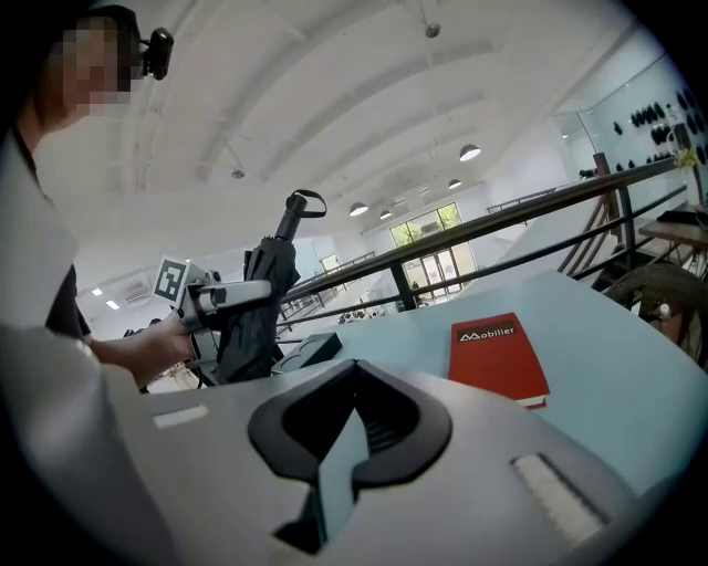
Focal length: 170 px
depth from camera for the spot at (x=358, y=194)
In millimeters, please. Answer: In this image, the depth of the spot at (x=358, y=194) is roughly 5478 millimeters.
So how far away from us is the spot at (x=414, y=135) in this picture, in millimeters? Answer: From the viewpoint of this photo, the spot at (x=414, y=135) is 3453 millimeters away.
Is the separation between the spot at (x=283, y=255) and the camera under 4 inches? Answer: no
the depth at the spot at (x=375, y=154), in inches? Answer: In camera coordinates, the spot at (x=375, y=154) has a depth of 153.4 inches.
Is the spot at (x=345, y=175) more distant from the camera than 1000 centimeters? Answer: no
